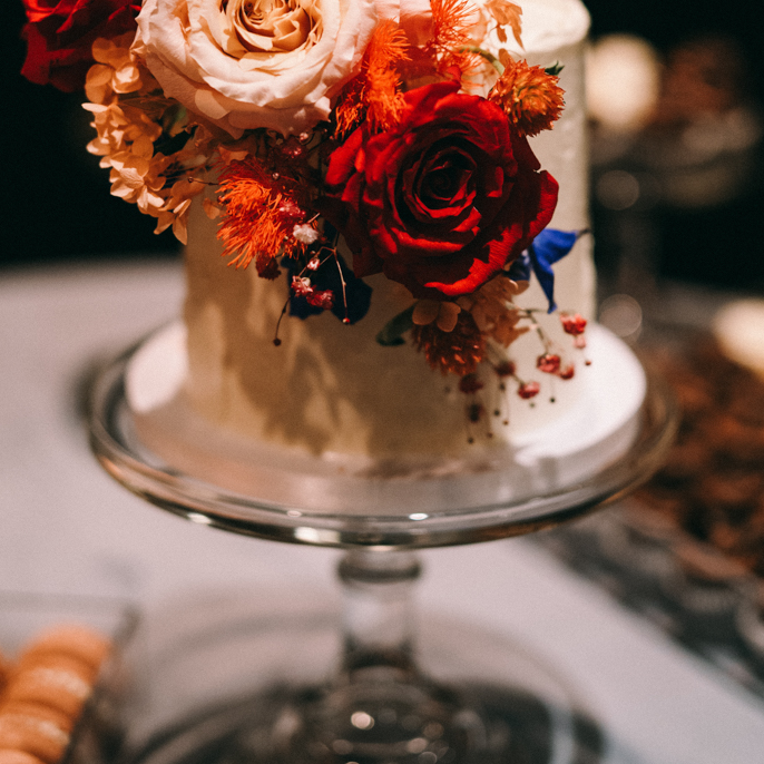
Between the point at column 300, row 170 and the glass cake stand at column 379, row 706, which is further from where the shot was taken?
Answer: the glass cake stand at column 379, row 706
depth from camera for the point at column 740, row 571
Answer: 82.6cm
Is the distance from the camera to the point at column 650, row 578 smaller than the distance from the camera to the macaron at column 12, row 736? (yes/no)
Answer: no
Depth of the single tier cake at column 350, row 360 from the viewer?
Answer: 64.5cm
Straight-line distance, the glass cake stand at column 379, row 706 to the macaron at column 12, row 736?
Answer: 14.9cm
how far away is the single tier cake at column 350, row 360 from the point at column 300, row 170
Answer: 7.5cm
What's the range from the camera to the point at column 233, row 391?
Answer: 67.3cm
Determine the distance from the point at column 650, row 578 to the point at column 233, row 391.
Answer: 28.1cm
